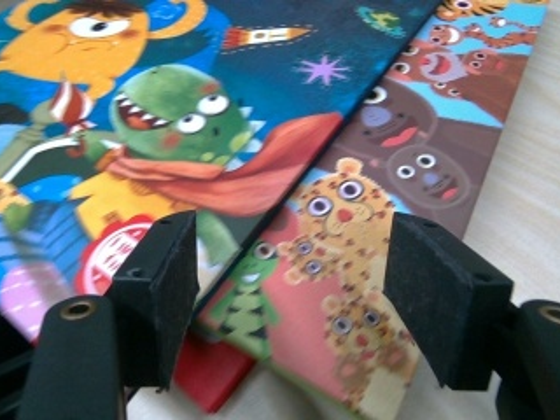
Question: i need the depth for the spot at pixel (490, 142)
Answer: The depth is 15.1 centimetres.

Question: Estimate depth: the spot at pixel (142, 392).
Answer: Approximately 12.9 centimetres.

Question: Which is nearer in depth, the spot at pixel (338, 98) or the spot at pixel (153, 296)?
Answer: Pretty sure it's the spot at pixel (153, 296).

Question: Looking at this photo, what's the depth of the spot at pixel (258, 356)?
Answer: About 11.4 centimetres from the camera.

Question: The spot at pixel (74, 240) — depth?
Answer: 13.2 centimetres from the camera.

